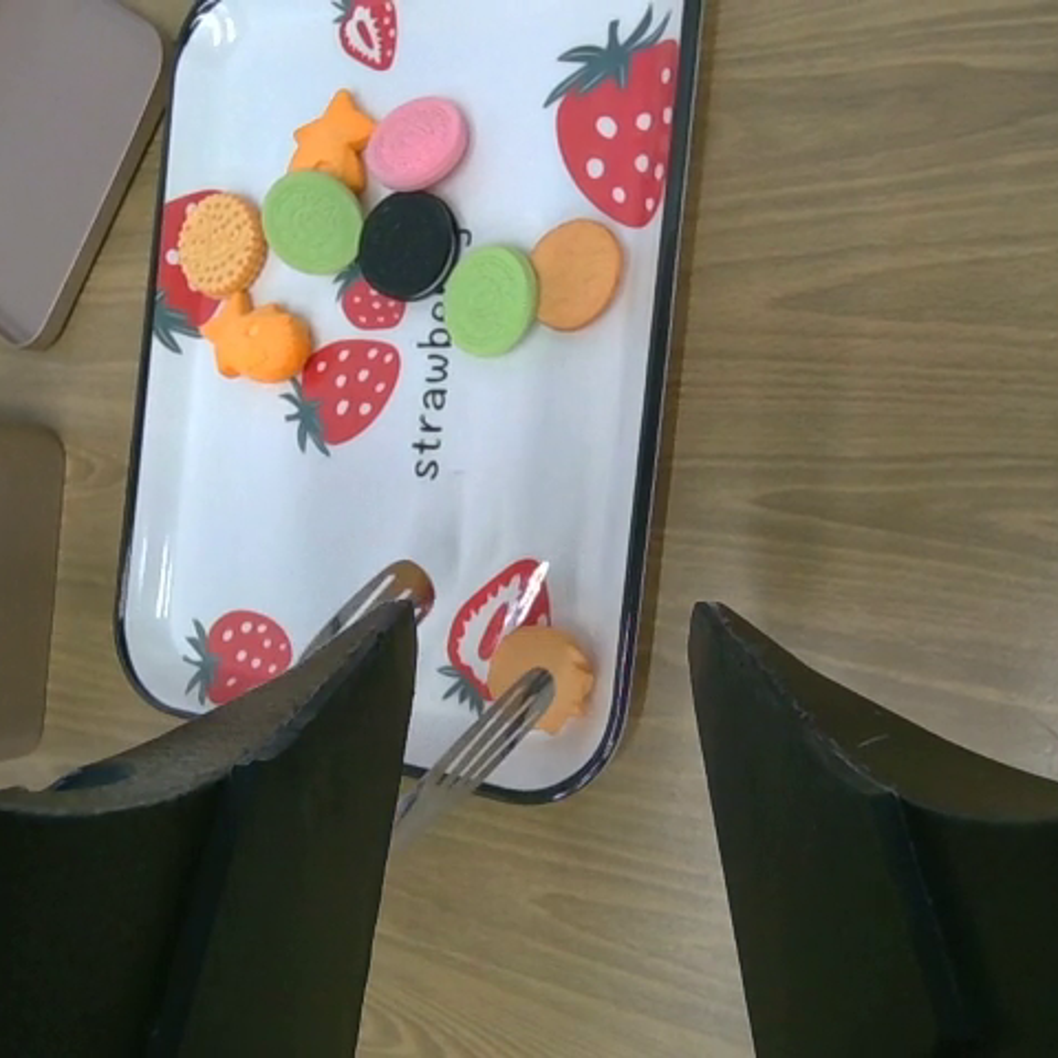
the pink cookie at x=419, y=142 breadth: 4.4 centimetres
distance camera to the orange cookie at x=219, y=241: 40.1 centimetres
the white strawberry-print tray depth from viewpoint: 36.3 centimetres
